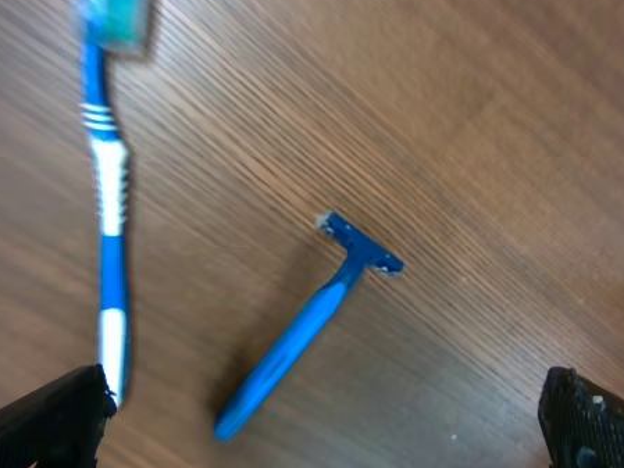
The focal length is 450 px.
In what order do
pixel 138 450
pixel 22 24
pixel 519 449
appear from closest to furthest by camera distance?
1. pixel 22 24
2. pixel 138 450
3. pixel 519 449

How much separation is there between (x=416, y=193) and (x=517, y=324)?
86mm

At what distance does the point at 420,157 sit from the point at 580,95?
82 mm

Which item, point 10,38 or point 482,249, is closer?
point 10,38

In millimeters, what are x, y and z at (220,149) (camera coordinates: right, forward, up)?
(-38, 190, 35)

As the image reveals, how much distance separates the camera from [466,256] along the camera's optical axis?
8.31 inches

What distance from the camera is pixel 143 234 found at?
192 millimetres

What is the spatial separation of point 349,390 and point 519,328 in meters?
0.09

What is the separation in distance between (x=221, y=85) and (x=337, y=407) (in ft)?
0.51

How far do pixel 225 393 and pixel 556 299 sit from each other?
0.17 metres

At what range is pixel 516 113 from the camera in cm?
20.2

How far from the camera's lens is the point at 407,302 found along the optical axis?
21.2 cm

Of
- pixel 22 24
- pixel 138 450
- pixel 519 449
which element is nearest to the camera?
pixel 22 24

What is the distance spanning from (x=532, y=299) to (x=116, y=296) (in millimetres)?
192

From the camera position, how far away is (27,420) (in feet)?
0.24

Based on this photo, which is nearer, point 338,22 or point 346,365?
point 338,22

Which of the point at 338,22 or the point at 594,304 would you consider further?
the point at 594,304

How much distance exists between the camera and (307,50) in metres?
0.19

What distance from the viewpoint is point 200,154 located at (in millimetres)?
189

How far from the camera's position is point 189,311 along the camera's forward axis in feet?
0.66

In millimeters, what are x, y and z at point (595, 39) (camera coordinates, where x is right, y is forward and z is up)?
(130, 200, 89)

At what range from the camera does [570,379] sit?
84mm

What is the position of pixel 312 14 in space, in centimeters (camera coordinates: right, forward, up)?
(0.0, 18.4, 9.0)
